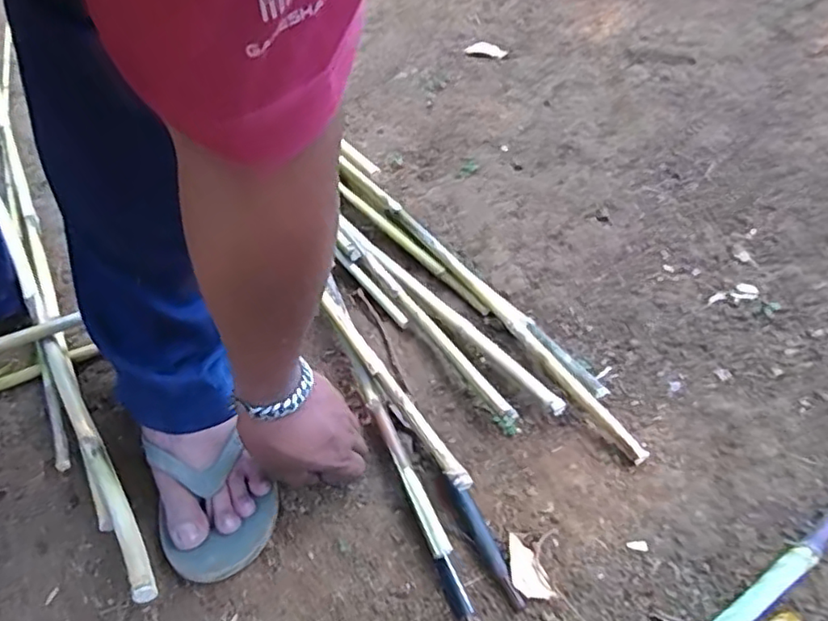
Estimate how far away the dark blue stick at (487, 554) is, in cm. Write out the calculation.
Endpoints: (455, 485), (521, 610)
Real span ≈ 11.7 cm
Apparent span = √((521 - 455)² + (610 - 485)²) = 141 px
Focal length ≈ 640 px
Depth = focal length × real span / apparent span = 640 × 11.7 / 141 = 53.1 cm
